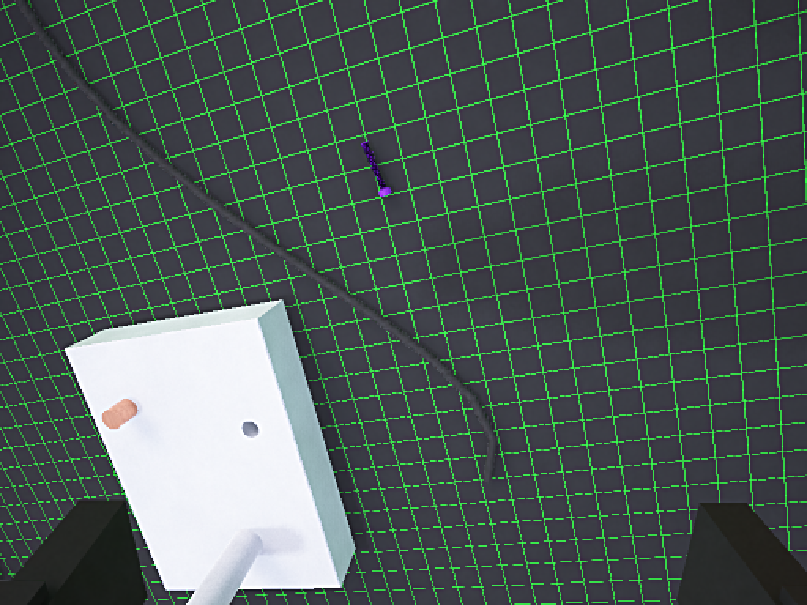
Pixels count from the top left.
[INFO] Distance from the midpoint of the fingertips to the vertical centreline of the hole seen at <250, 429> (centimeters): 9
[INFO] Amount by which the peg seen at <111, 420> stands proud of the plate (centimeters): 1
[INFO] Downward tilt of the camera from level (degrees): 69
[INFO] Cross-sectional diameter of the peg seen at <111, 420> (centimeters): 1
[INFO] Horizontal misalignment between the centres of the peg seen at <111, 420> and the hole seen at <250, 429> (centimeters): 6
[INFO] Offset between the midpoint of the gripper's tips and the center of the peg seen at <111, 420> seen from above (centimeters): 14
